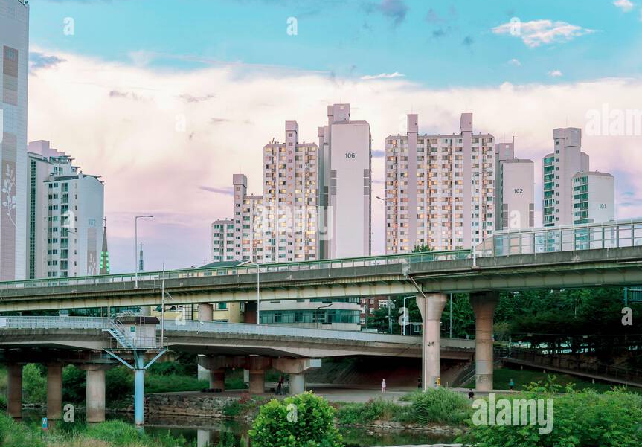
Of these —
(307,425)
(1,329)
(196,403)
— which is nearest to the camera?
(307,425)

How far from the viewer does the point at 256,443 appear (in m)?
27.4

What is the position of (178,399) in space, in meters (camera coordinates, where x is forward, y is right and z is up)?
(62.36, -10.42, -12.87)

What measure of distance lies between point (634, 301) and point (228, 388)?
3526cm

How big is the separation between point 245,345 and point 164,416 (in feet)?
24.6

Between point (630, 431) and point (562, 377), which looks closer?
point (630, 431)

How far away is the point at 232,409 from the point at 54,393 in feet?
39.9

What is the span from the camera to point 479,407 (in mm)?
39442

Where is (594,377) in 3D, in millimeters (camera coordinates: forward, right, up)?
(64062, 20181, -11374)

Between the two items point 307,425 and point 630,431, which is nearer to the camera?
point 630,431

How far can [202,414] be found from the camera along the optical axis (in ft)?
195

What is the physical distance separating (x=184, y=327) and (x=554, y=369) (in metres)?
29.4

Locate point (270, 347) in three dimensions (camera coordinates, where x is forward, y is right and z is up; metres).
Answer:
(62.31, -3.67, -9.01)

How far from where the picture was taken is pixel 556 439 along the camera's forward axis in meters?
20.9

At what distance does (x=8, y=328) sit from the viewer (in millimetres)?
49590

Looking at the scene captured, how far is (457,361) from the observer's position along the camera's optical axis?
72.1 metres

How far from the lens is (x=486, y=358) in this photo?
2476 inches

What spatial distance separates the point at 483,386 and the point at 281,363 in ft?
50.9

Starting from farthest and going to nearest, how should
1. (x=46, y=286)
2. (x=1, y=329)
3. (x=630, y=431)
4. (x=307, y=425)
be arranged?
(x=46, y=286) > (x=1, y=329) > (x=307, y=425) > (x=630, y=431)

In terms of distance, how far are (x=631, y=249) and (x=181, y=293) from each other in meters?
35.7

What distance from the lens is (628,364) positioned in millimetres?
67637

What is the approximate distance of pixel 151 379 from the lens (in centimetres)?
7202
